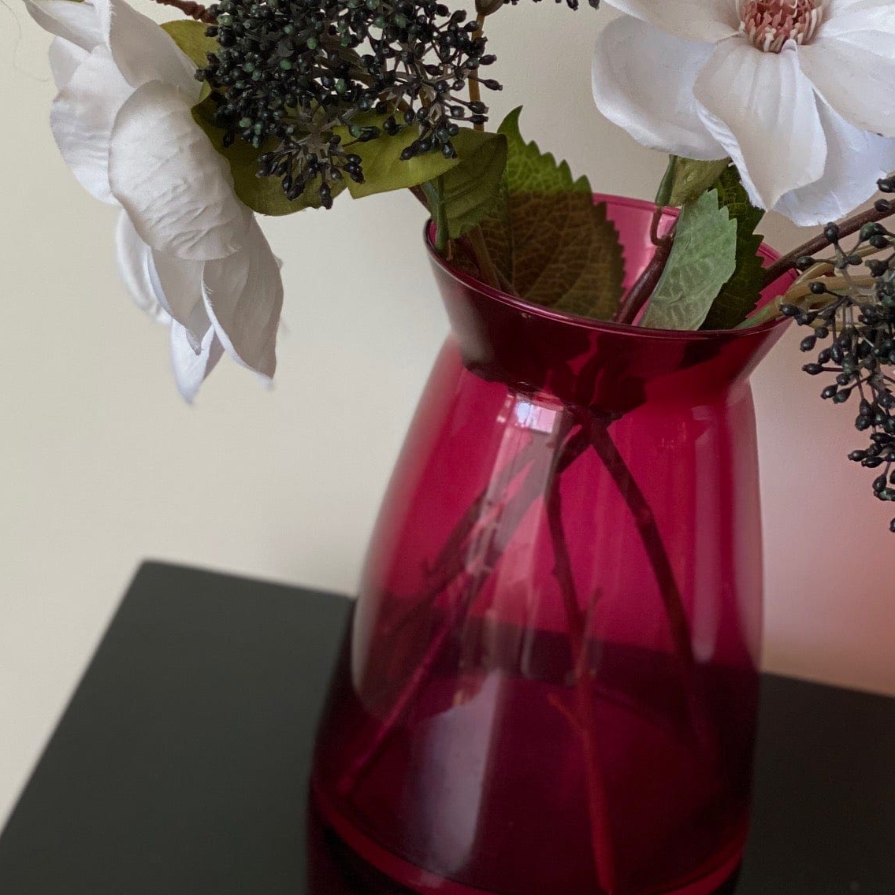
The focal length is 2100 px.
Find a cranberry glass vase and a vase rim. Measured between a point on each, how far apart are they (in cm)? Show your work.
Cranberry glass vase: at (560, 617), depth ≈ 62.9 cm
Vase rim: at (608, 324), depth ≈ 58.2 cm
Gap in the image plane ≈ 9.1 cm
Depth gap = 62.9 - 58.2 = 4.7 cm
Total distance = √(gap in the image plane² + depth gap²) = √(9.1² + 4.7²) = 10.2 cm
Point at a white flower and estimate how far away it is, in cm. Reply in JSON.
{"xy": [160, 181], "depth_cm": 53.8}
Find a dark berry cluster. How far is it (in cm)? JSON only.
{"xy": [381, 10], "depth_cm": 53.3}
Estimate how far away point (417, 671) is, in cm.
65.4
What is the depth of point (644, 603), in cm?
63.7
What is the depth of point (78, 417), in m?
0.853
